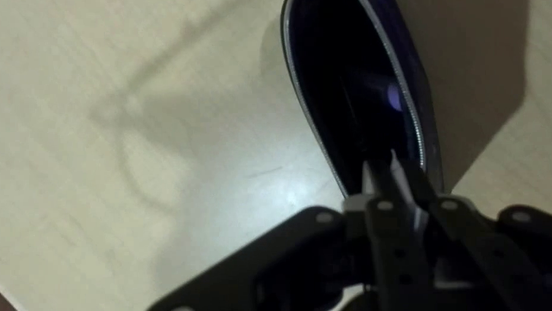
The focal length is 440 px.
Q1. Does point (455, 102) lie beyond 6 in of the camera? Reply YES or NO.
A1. YES

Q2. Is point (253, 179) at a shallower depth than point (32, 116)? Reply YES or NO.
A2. YES

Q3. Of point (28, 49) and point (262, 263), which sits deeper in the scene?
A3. point (28, 49)

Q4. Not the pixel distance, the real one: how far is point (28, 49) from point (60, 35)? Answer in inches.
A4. 1.7

